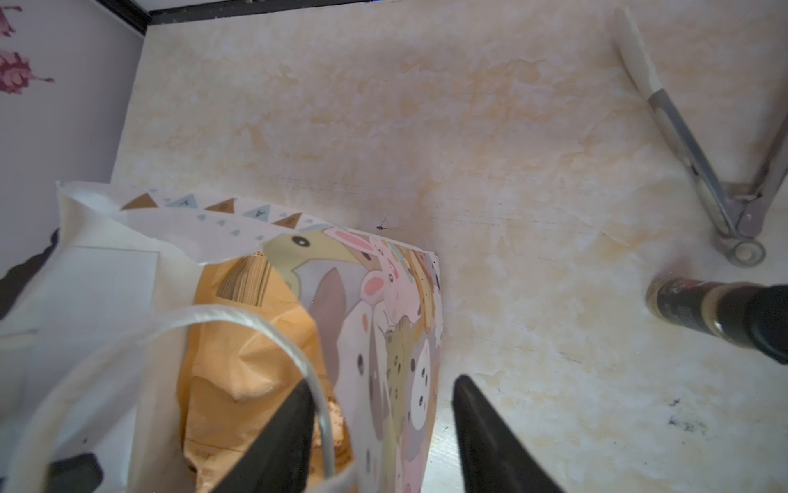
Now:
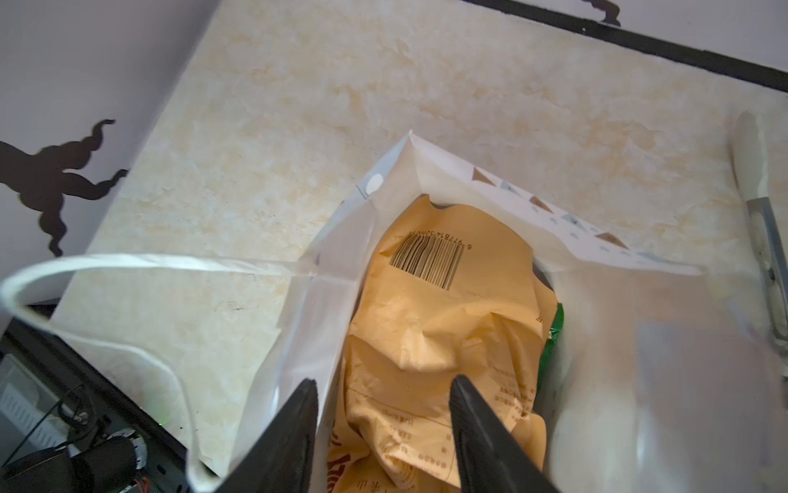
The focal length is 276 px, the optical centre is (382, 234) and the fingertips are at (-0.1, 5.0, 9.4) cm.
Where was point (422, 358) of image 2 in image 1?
[250, 382]
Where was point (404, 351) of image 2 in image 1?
[233, 380]
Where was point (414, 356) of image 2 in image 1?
[242, 383]
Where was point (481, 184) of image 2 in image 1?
[137, 212]
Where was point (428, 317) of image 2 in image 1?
[244, 340]
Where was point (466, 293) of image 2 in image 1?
[279, 303]
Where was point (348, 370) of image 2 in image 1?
[185, 417]
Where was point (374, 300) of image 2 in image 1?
[208, 335]
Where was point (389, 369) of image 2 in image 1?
[222, 403]
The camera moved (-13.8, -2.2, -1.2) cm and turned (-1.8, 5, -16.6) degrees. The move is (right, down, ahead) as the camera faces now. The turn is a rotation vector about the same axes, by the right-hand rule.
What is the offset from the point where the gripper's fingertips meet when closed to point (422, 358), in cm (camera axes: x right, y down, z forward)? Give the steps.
In image 1: (250, 382)
Lens distortion: small
Corrected for the turn = (250, 382) rotated by (1.8, -5, 16.6) degrees = (184, 330)
Disparity in x = 184 - 422 = -238 px
Pixels from centre = 184 - 382 = -198 px
Depth = (focal length · move right - pixels from centre · move ahead) / disparity = (276 · (-13.8) - (-198) · (-1.2)) / (-238) = (-3808.8 - 237.6) / (-238) = -4046.4 / (-238) = 17.0 cm
Right of the camera ≈ 2.5 cm
Down from the camera ≈ 7.2 cm
From the fingertips = (right, down, depth) - fingertips = (2.5, 7.2, 17.0) - (-0.1, 5.0, 9.4) = (2.6, 2.2, 7.6) cm
Between the fingers? no
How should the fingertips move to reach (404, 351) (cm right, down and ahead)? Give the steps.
In image 1: (233, 380)
Lens distortion: small
Corrected for the turn = (233, 380) rotated by (1.8, -5, 16.6) degrees = (166, 323)
Disparity in x = 166 - 404 = -238 px
Pixels from centre = 166 - 382 = -216 px
Depth = (focal length · move right - pixels from centre · move ahead) / disparity = (276 · (-13.8) - (-216) · (-1.2)) / (-238) = (-3808.8 - 259.2) / (-238) = -4068 / (-238) = 17.1 cm
Right of the camera ≈ 1.3 cm
Down from the camera ≈ 6.8 cm
From the fingertips = (right, down, depth) - fingertips = (1.3, 6.8, 17.1) - (-0.1, 5.0, 9.4) = (1.4, 1.8, 7.7) cm
Between the fingers? no
